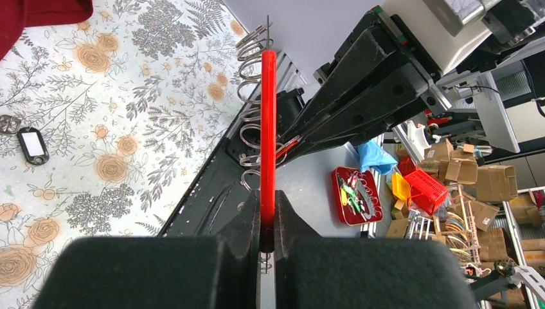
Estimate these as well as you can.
Need depth of the spot at pixel (526, 236) from the camera. Answer in a sentence.
=> From the lens, the spot at pixel (526, 236) is about 3316 mm away.
Compute the depth of the spot at pixel (273, 29) in camera coordinates. Answer in a sentence.
=> The z-distance from the camera to the spot at pixel (273, 29) is 765 mm.
Distance to the spot at pixel (490, 140) exceeds distance to the spot at pixel (488, 61) by how much? Answer in a sentence.
=> Compared with the spot at pixel (488, 61), the spot at pixel (490, 140) is farther from the lens by 730 mm.
Say the depth of the spot at pixel (460, 240). Answer in a sentence.
=> From the look of it, the spot at pixel (460, 240) is 3056 mm from the camera.
Could you work out the distance between the spot at pixel (460, 240) and the spot at pixel (274, 98)? Answer in a sentence.
=> The direct distance between the spot at pixel (460, 240) and the spot at pixel (274, 98) works out to 3734 mm.
which one closer to camera, the spot at pixel (257, 113) or the spot at pixel (274, 98)? Answer in a sentence.
=> Looking at the spot at pixel (257, 113) and the spot at pixel (274, 98), what sits nearer the lens is the spot at pixel (274, 98).
Give me the direct distance from the spot at pixel (490, 140) to the spot at pixel (273, 29). Answer in a sentence.
=> The distance from the spot at pixel (490, 140) to the spot at pixel (273, 29) is 851 mm.
